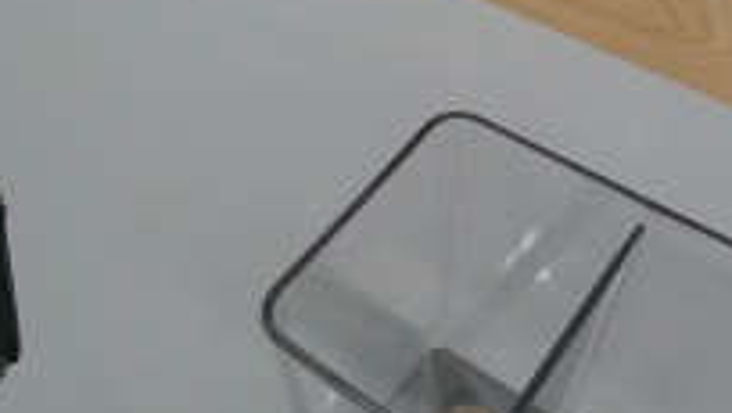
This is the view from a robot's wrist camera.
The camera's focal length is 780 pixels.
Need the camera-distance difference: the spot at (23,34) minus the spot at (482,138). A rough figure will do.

Roughly 0.18 m

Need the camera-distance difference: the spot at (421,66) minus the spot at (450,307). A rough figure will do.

Roughly 0.11 m

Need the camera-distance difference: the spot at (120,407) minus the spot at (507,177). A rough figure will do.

Roughly 0.07 m

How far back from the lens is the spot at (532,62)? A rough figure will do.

Roughly 0.31 m

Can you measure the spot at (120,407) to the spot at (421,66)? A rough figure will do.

Roughly 0.17 m

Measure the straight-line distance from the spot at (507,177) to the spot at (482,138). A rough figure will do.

Roughly 0.01 m

